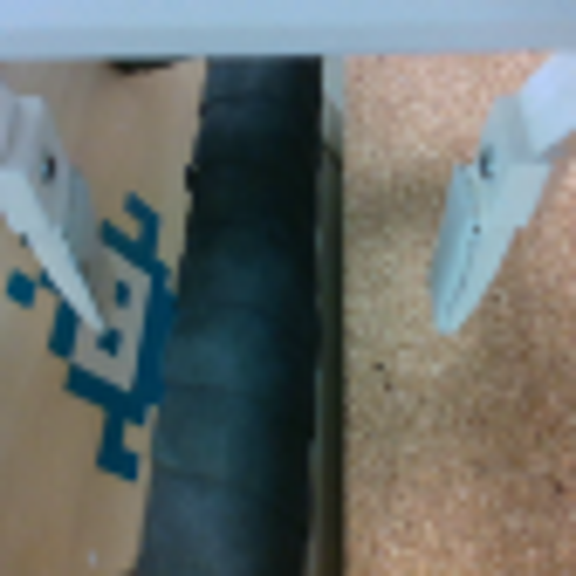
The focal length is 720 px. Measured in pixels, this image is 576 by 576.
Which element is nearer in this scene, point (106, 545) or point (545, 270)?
point (106, 545)

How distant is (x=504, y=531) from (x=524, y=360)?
6.0cm

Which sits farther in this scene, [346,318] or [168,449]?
[346,318]

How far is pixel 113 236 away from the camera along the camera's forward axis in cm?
22.3

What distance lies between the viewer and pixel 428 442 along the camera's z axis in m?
0.264

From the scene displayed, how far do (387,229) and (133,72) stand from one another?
0.410 ft

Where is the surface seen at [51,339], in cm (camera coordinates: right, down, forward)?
(-6.6, 1.4, 19.6)

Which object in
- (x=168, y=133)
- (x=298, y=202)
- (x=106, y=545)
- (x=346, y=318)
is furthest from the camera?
(x=346, y=318)

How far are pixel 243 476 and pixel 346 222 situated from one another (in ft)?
0.681

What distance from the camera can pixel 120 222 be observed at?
0.227 meters

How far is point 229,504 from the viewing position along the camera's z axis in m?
0.122

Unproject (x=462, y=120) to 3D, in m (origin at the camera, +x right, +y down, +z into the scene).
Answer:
(0.073, -0.074, 0.316)

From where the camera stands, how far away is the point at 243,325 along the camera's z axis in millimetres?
136

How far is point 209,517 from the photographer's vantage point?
122 millimetres

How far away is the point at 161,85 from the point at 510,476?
18.0cm

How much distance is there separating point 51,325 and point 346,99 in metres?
0.207

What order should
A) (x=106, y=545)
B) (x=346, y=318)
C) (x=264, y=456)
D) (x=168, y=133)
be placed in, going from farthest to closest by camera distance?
1. (x=346, y=318)
2. (x=168, y=133)
3. (x=106, y=545)
4. (x=264, y=456)

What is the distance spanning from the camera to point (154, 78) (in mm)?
250

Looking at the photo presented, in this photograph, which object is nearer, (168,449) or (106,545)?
(168,449)

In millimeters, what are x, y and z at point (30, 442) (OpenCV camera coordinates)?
(-67, 39, 184)

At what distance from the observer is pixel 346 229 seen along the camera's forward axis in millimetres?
318

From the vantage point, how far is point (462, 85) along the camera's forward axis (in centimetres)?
32.4

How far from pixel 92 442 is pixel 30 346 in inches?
1.26
